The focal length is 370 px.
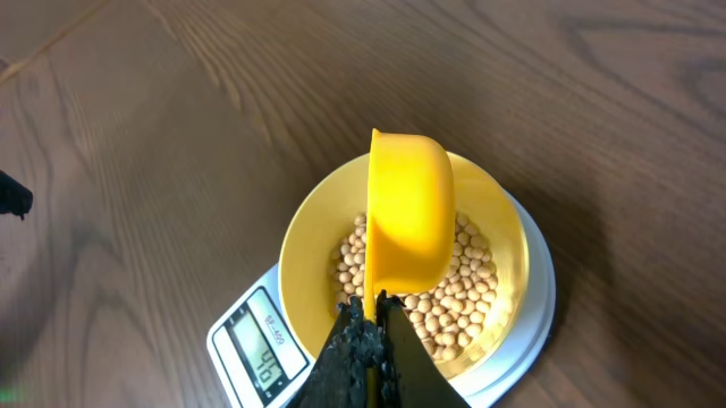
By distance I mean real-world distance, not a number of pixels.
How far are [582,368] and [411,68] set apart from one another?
265 millimetres

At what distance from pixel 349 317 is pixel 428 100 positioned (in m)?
0.258

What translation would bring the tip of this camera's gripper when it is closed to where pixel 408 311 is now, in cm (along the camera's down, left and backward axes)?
(2.2, -2.6, -9.8)

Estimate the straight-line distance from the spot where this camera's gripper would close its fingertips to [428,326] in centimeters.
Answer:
10.1

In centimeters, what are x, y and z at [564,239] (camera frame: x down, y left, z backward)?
(2.3, -12.7, -22.7)

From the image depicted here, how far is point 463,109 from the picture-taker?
0.976ft

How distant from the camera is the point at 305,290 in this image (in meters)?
0.196

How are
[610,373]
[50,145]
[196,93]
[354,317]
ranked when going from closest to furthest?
[354,317] → [610,373] → [196,93] → [50,145]

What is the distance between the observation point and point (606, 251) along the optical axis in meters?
0.217

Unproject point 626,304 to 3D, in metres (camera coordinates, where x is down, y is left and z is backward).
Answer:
(0.057, -0.148, -0.202)

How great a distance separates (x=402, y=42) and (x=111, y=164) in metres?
0.357

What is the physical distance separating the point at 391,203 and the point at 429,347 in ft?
0.354

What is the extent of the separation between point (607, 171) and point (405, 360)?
0.768 feet

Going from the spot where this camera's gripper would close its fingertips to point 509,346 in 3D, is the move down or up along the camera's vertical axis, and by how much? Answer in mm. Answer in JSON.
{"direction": "down", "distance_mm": 36}

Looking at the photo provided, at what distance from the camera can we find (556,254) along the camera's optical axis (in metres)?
0.225

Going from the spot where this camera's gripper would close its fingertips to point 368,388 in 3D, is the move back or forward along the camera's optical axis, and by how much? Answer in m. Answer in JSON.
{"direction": "back", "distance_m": 0.033}

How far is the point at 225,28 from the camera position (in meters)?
0.481

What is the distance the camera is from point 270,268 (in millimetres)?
291

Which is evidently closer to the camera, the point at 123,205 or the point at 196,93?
the point at 123,205

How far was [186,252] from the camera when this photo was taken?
32.8 cm

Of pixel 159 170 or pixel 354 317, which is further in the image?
pixel 159 170

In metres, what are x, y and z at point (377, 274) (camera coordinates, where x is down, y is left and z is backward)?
(0.021, -0.005, -0.105)

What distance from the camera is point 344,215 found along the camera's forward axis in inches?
8.63

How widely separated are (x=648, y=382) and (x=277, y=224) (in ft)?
0.846

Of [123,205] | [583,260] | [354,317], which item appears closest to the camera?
[354,317]

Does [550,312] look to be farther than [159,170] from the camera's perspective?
No

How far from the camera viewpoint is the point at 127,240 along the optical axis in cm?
36.1
